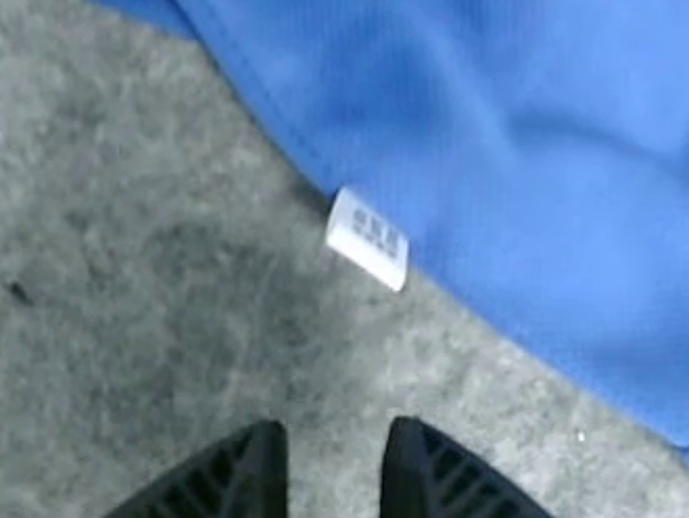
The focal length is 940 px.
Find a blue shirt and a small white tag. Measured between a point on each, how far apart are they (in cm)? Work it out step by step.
Blue shirt: at (552, 42), depth ≈ 17.9 cm
Small white tag: at (368, 239), depth ≈ 16.5 cm
Gap in the image plane ≈ 5.1 cm
Depth gap = 17.9 - 16.5 = 1.4 cm
Total distance = sqrt(gap in the image plane^2 + depth gap^2) = sqrt(5.1^2 + 1.4^2) = 5.3 cm
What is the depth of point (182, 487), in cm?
11.0
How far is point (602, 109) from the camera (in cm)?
17.8
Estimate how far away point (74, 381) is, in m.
0.16
